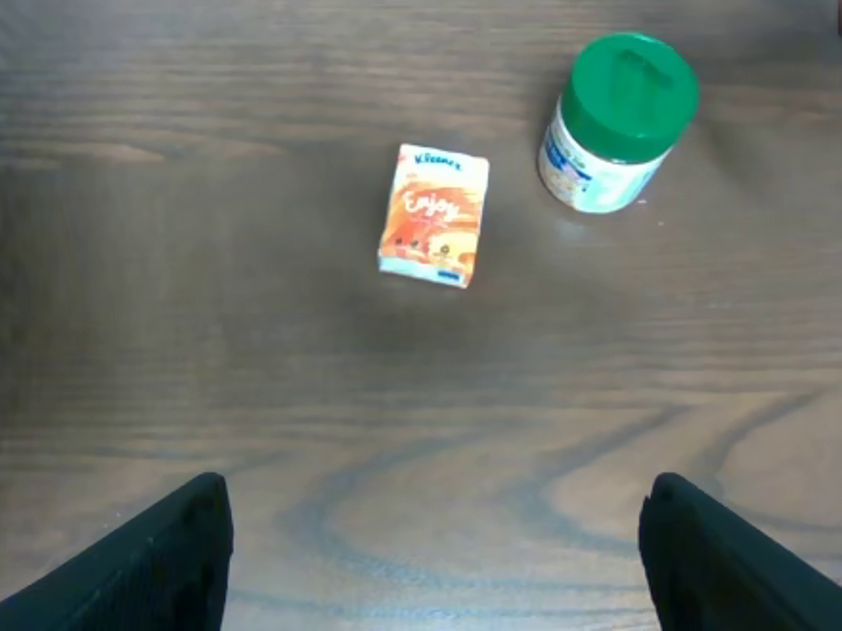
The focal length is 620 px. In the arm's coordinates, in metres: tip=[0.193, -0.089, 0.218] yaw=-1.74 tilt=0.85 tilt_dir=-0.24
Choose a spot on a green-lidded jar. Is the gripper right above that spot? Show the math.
Green-lidded jar: at (626, 108)
Going straight down, the gripper lands at: (394, 532)
Gap right in the image ≈ 0.109 m
Gap up in the image ≈ 0.196 m
Image right, in the arm's axes = (cos(yaw), sin(yaw)) = (cos(-1.74), sin(-1.74)) = (-0.168, -0.986)
Image up, in the arm's axes = (-sin(yaw), cos(yaw)) = (0.986, -0.168)
Move = gap right × image right + gap up × image up = 0.109 × (-0.168, -0.986) + 0.196 × (0.986, -0.168) = (0.175, -0.140) m
New position = tip + move = (0.193, -0.089) + (0.175, -0.140) = (0.368, -0.229) m
Length of the move = √(0.175² + (-0.140)²) = 0.224 m
Lined up (within 0.02 m)? 0.224 ≥ 0.02, so no
